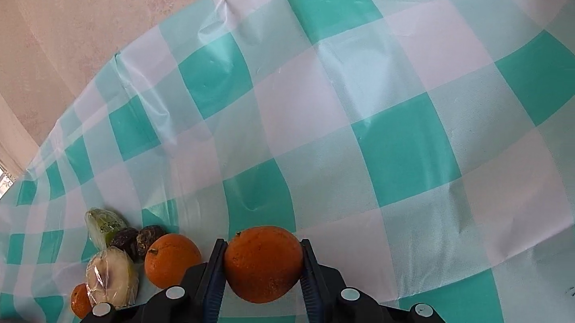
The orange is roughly 0.033 m across.
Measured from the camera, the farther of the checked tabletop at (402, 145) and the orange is the checked tabletop.
